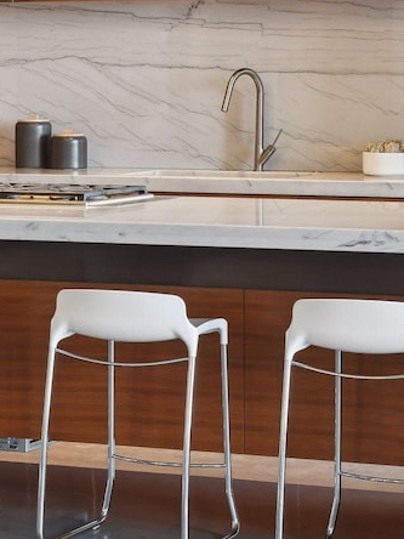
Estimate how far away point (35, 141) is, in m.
6.26
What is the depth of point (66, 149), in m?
6.21
